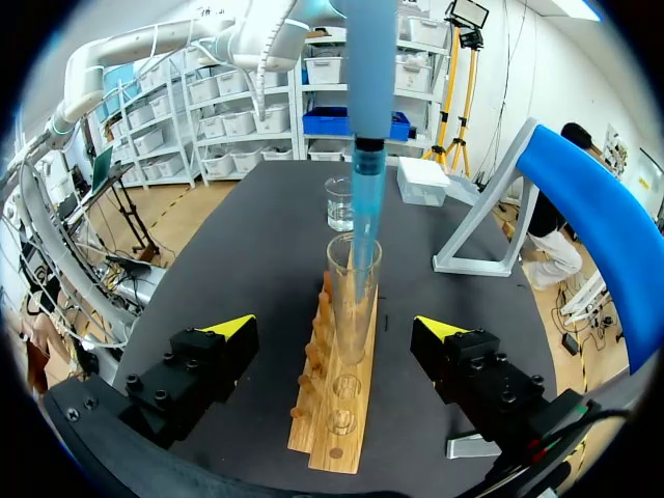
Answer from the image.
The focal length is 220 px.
Of the point at (x=307, y=188) and the point at (x=434, y=282), which has the smaller depth?
The point at (x=434, y=282) is closest.
Looking at this photo, would you say the point at (x=480, y=288) is nearer to the camera than the point at (x=417, y=376)?
nope
The point at (x=478, y=166) nearer to the lens than the point at (x=471, y=229)?
nope
Looking at this photo, what's the depth of the point at (x=422, y=85) in inches?
Approximately 48.8 in.
Next, the distance between the point at (x=417, y=376) and the point at (x=434, y=282). In inches, please.
They're about 6.0 in apart.
What distance is there between the point at (x=478, y=166) and the point at (x=471, y=229) in inches?
They're about 94.4 in apart.
Please compute the straight-line distance between the point at (x=307, y=188) and the point at (x=422, y=85). In inches, please.
~57.3 in
